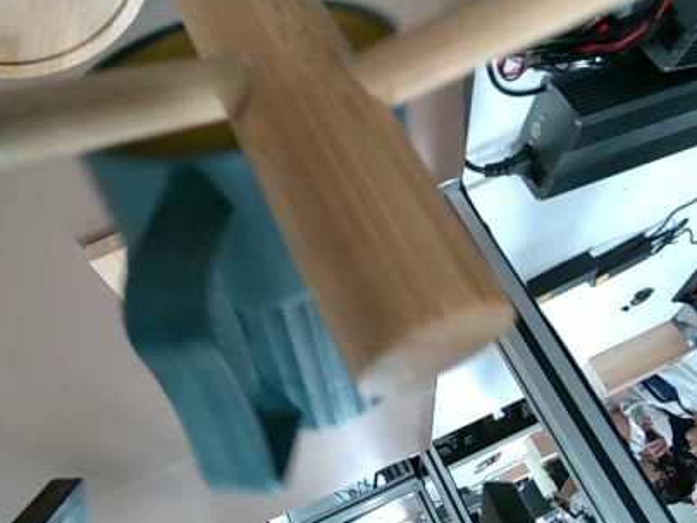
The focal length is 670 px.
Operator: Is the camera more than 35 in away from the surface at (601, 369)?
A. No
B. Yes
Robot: B. Yes
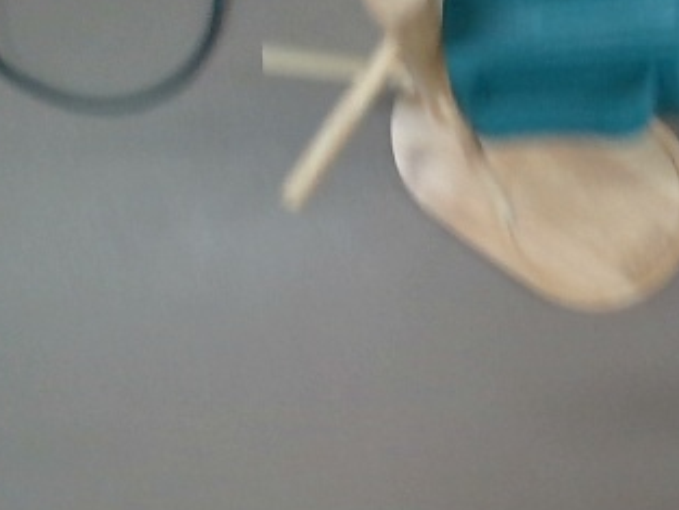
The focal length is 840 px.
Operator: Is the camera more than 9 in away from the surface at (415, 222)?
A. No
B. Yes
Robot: B. Yes
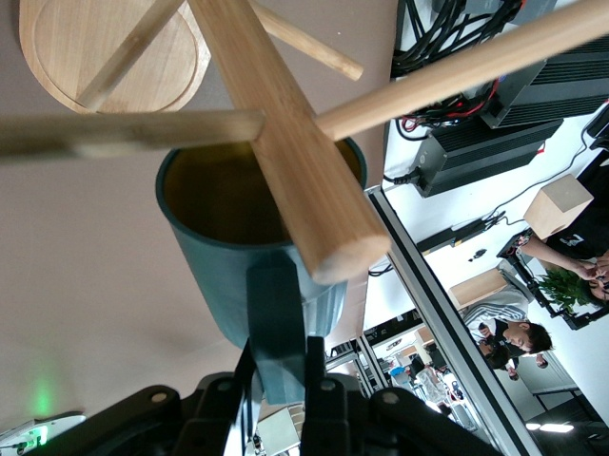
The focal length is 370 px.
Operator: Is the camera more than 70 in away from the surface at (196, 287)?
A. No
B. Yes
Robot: A. No
